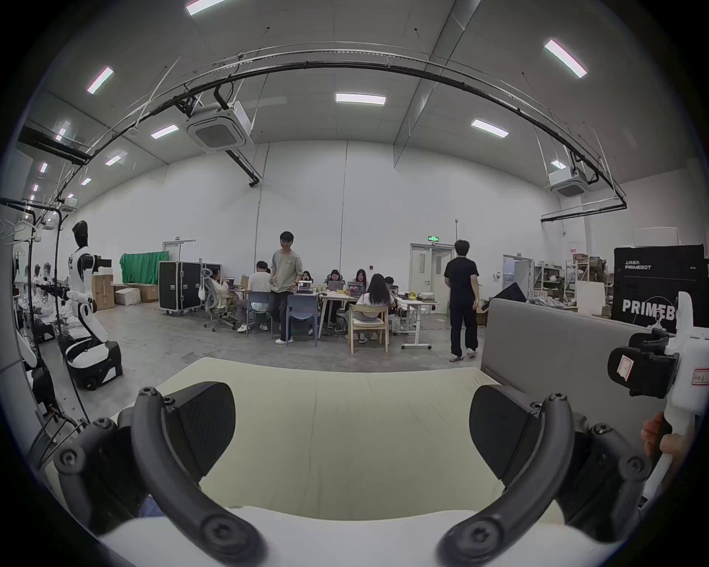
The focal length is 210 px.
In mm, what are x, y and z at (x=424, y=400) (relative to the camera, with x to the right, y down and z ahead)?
(365, 608, 956)

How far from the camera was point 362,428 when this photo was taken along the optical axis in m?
0.751

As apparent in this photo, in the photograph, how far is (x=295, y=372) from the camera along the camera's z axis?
1238 mm

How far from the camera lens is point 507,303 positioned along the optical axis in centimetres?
110.1

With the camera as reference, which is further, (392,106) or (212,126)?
(392,106)

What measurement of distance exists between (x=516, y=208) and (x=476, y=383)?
8.666 meters

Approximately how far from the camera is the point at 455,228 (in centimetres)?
635.6

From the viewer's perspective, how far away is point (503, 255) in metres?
6.545

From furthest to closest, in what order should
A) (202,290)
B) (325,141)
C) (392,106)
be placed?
(325,141) → (392,106) → (202,290)

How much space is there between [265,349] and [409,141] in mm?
7103

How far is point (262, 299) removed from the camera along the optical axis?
3362 mm

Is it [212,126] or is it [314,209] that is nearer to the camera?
[212,126]

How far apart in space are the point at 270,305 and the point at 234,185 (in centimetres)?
517.2

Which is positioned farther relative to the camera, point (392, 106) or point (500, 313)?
point (392, 106)

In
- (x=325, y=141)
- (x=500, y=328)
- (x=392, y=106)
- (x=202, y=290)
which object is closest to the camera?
(x=500, y=328)

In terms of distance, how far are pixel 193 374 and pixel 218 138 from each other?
3593 mm

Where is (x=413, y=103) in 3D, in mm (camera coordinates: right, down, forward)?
(1408, -4411, 3732)

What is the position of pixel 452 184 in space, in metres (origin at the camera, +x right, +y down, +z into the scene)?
(3.357, -3.455, 6.264)

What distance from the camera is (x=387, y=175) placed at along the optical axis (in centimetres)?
611.9

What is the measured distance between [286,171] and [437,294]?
636.7 centimetres

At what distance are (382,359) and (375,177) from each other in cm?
553.6

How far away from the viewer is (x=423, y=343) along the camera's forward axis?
11.784 feet

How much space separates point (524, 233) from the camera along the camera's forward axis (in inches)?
258.32
